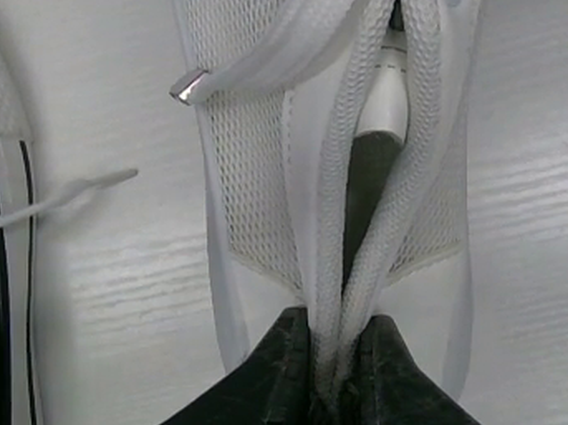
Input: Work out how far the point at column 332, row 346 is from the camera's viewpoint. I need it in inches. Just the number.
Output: 4.5
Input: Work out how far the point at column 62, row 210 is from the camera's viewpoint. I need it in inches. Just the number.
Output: 10.6
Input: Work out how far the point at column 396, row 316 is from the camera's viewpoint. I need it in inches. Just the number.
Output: 5.0
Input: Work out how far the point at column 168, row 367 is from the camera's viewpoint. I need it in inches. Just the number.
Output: 10.2
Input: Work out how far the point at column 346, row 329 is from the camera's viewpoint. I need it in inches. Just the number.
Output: 4.6
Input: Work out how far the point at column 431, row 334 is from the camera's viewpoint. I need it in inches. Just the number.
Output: 5.1
